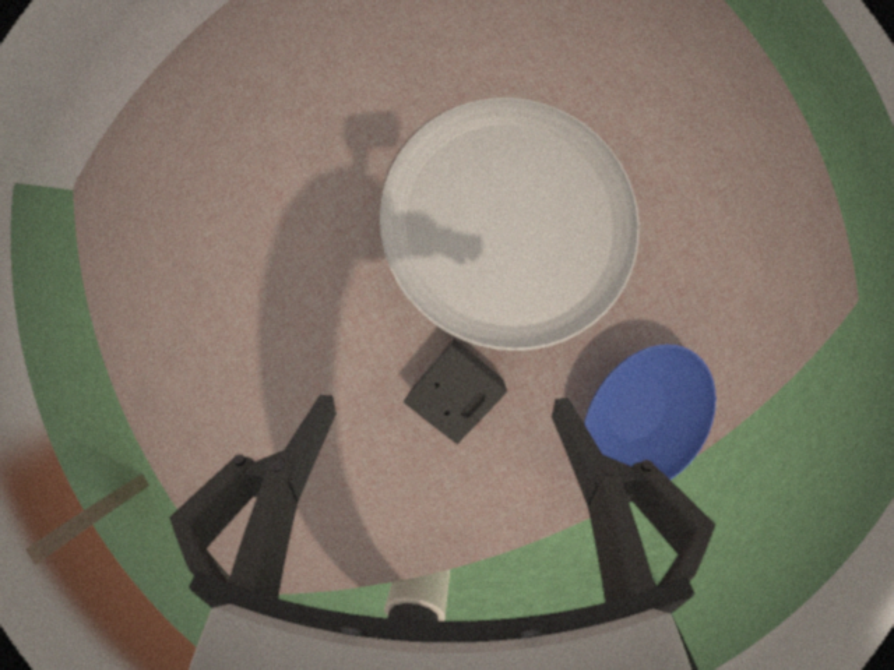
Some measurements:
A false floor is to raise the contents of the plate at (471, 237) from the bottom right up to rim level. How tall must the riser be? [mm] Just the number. 22
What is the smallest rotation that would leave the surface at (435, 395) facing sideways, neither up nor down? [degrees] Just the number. 90
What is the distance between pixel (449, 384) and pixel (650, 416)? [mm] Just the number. 225
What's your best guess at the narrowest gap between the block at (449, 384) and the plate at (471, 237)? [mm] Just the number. 7
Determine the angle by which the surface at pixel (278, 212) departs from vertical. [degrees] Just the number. 90
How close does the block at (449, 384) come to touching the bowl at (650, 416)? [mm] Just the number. 76
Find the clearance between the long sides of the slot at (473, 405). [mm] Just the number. 10
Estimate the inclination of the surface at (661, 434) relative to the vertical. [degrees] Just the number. 58
